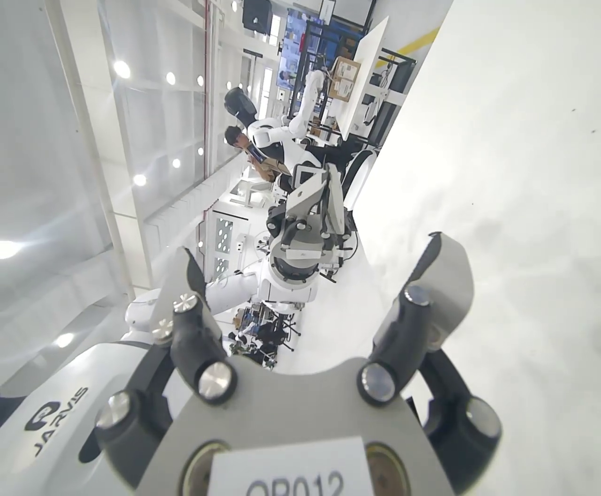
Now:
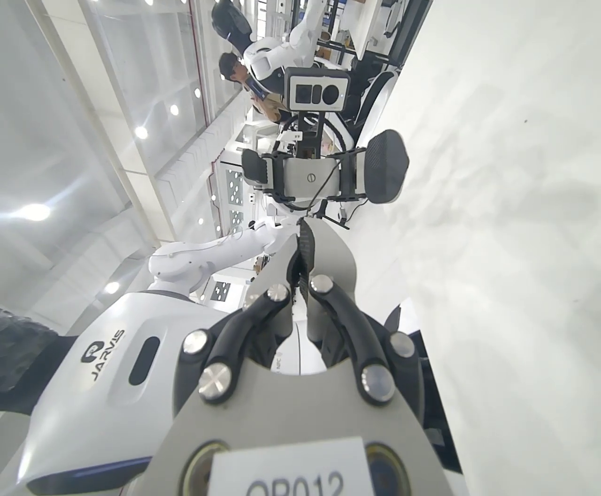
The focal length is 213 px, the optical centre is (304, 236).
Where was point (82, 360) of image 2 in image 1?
[27, 427]
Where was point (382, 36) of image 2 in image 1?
[362, 124]
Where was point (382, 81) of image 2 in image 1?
[363, 156]
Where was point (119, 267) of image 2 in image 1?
[78, 316]
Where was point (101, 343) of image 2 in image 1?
[56, 404]
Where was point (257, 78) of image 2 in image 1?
[257, 146]
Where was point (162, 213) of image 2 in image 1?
[143, 258]
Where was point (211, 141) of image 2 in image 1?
[207, 192]
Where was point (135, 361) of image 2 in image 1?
[91, 430]
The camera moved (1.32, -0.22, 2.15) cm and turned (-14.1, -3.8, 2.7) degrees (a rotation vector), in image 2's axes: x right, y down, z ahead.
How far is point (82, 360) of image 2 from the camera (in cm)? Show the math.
Same point in image 1: (27, 427)
Lens distortion: too large to triangulate
Depth ≈ 32.3 cm
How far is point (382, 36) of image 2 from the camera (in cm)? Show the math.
Same point in image 1: (362, 124)
Lens distortion: small
With the camera's turn undone = (362, 124) rotated by (14.1, 3.8, -2.7) degrees = (382, 38)
Shift in y = 38 - 36 = 2 px, too small to triangulate
Depth ≈ 220.1 cm
